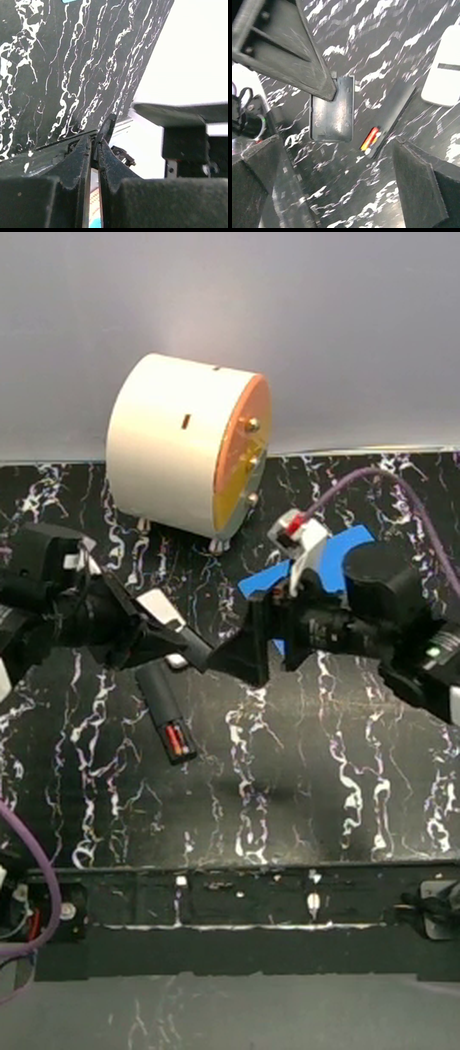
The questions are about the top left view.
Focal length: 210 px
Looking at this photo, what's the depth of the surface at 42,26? approx. 0.301 m
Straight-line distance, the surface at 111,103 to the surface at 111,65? approx. 0.145 m
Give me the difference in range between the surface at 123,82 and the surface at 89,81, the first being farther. approx. 0.154 m
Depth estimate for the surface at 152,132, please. approx. 0.836 m
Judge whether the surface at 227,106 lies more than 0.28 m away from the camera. no
